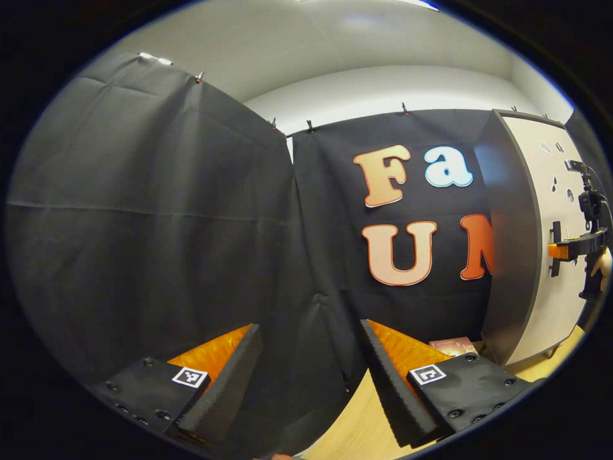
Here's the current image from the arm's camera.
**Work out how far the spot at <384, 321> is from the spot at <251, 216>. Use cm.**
82.2 centimetres

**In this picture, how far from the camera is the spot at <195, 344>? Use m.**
0.380 metres

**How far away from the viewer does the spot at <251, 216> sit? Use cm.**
70.4 centimetres

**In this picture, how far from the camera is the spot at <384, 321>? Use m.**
0.858 metres

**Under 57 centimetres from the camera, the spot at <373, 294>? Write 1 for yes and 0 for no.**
0

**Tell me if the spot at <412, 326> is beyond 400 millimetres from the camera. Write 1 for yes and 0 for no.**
1

